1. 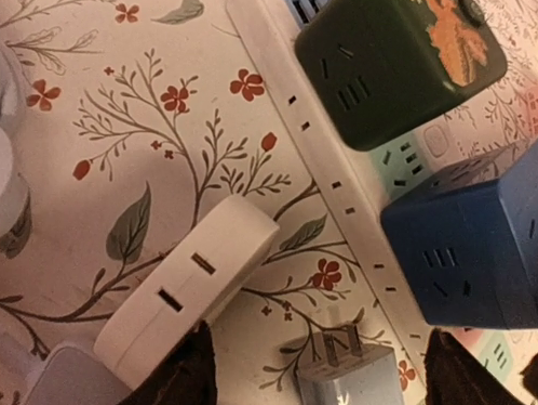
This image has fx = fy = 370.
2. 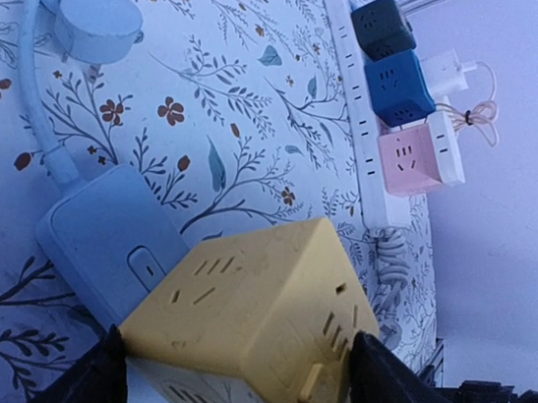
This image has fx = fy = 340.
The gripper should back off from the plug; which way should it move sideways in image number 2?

right

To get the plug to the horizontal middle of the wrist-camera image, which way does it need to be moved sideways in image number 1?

left

